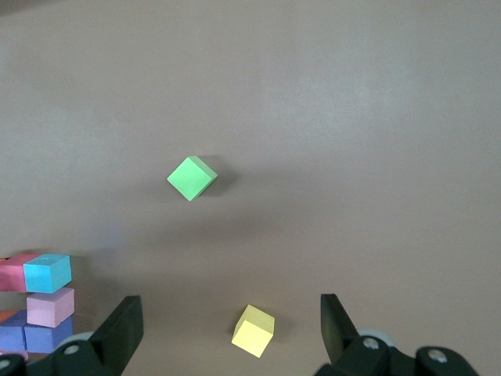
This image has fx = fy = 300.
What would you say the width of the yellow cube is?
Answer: approx. 7.4 cm
